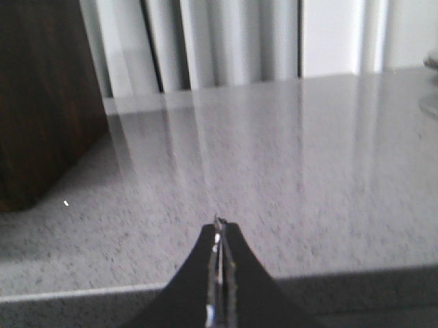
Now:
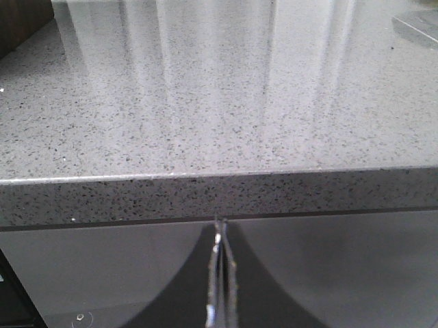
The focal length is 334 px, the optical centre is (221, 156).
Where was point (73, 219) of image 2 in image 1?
out of view
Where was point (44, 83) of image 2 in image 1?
[101, 193]
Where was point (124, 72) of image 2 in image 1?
[169, 177]
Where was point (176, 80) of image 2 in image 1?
[215, 182]
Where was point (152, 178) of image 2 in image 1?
hidden
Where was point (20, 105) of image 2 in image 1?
[81, 216]
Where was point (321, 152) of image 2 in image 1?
[360, 250]
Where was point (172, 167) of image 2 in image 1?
hidden
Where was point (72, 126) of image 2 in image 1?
[125, 234]
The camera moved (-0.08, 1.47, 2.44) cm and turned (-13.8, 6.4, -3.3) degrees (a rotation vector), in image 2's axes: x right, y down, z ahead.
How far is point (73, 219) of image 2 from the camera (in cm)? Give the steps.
Match in image 1: out of view, so can't triangulate
Depth by eye ≈ 22.3 cm
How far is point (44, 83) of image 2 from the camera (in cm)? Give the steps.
Match in image 1: (101, 193)
Lens distortion: small
Without the rotation = (101, 193) rotated by (13.8, -6.4, 3.3) degrees = (56, 103)
Disparity in y = 103 − 83 = 20 px
Pixels from centre = 103 − 156 = -53 px
Depth = (focal length × move down − pixels from centre × move ahead) ÷ disparity = (334 × 1.47 − (-53) × 2.44) ÷ 20 = (490.98 − (-129.32)) ÷ 20 = 620.3 ÷ 20 = 31.0 cm
